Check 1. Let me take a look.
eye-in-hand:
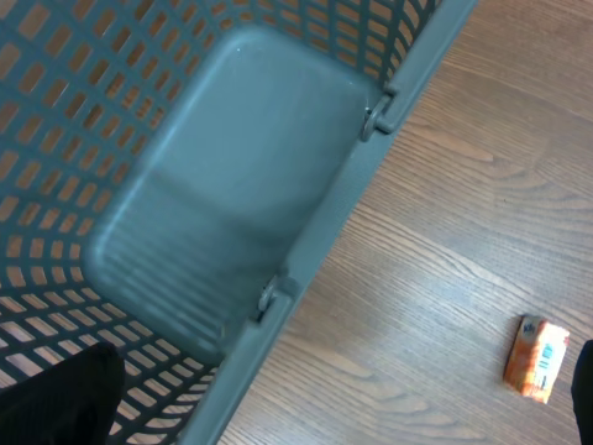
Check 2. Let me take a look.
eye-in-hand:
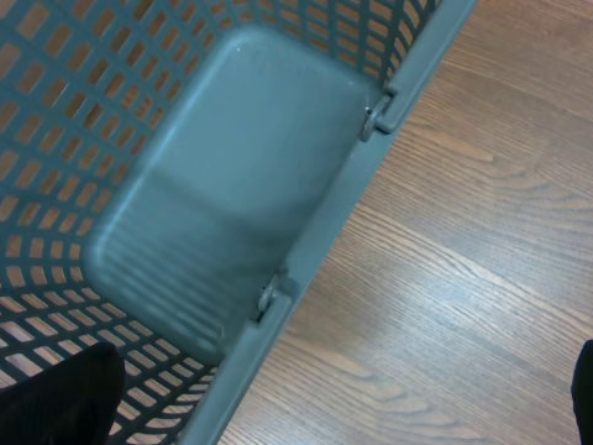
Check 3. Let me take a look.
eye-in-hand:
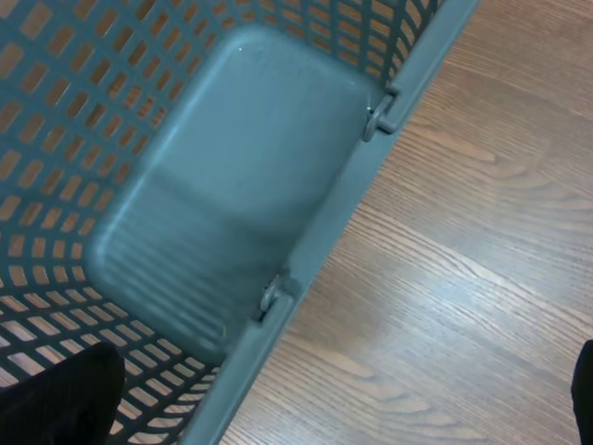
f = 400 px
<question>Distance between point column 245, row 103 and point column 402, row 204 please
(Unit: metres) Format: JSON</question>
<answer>{"result_m": 0.220}</answer>
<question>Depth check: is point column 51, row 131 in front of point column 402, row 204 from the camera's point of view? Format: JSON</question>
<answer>{"result": true}</answer>
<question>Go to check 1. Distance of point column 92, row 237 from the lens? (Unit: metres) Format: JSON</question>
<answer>{"result_m": 0.481}</answer>
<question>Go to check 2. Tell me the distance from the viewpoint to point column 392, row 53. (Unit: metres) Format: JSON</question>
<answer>{"result_m": 0.386}</answer>
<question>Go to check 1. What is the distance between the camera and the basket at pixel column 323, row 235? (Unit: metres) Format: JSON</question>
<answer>{"result_m": 0.192}</answer>
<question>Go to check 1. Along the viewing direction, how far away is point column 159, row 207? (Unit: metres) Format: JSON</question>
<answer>{"result_m": 0.484}</answer>
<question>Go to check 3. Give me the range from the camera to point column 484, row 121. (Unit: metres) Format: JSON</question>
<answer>{"result_m": 0.451}</answer>
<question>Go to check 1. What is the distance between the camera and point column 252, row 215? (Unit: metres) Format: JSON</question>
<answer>{"result_m": 0.464}</answer>
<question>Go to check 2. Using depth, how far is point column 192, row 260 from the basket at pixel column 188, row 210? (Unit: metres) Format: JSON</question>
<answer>{"result_m": 0.057}</answer>
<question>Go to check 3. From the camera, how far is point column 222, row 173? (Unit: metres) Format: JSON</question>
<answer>{"result_m": 0.477}</answer>
